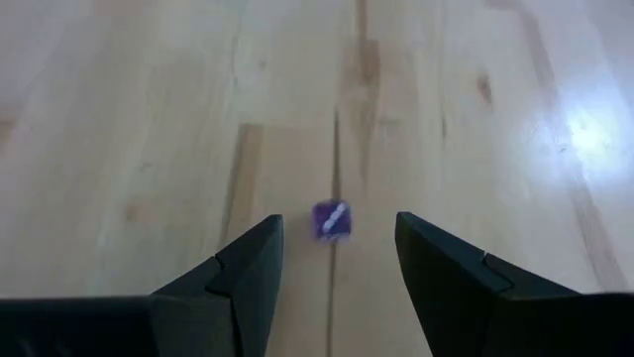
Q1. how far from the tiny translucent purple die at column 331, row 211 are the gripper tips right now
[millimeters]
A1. Around 18 millimeters to the tiny translucent purple die at column 331, row 211.

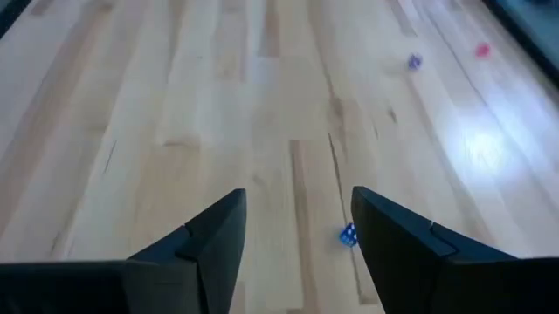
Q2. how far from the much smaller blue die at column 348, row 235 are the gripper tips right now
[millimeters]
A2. Around 151 millimeters to the much smaller blue die at column 348, row 235.

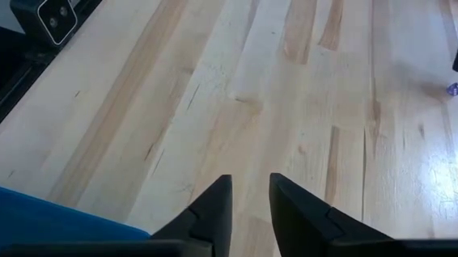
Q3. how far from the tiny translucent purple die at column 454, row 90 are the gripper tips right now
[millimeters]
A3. Around 438 millimeters to the tiny translucent purple die at column 454, row 90.

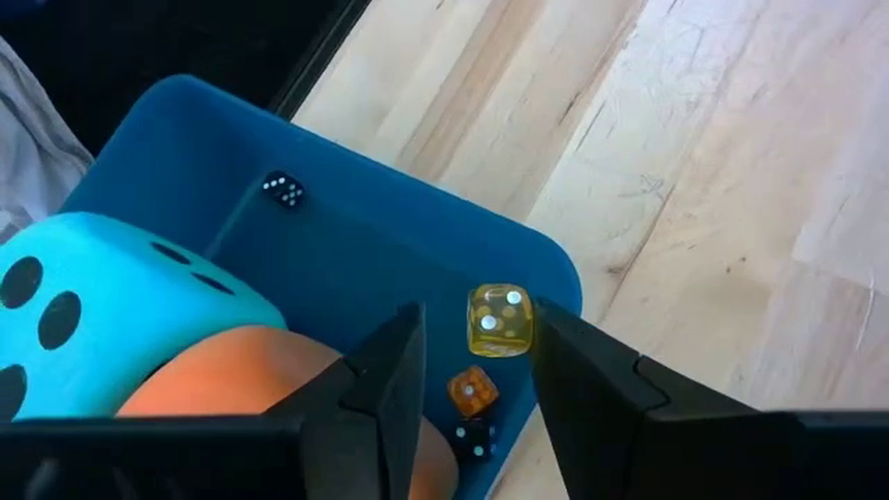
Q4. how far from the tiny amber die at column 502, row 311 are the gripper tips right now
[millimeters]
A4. Around 11 millimeters to the tiny amber die at column 502, row 311.

